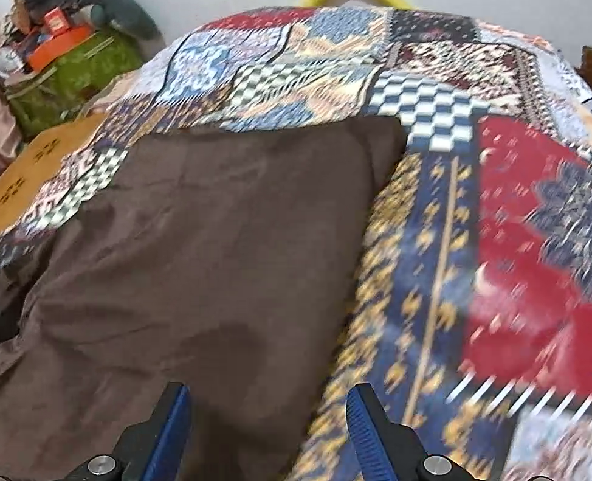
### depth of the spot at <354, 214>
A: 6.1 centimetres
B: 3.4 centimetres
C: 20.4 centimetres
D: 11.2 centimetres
C

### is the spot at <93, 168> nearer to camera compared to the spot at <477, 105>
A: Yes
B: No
B

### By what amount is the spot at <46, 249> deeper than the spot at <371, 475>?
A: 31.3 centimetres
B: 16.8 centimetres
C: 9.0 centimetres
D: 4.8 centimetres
B

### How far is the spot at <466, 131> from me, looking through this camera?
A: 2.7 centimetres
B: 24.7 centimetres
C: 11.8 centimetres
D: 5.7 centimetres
B

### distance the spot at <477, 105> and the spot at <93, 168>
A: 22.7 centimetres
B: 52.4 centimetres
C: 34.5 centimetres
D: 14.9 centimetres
B

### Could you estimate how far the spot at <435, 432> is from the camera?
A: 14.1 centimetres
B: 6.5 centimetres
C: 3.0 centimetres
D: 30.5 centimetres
A

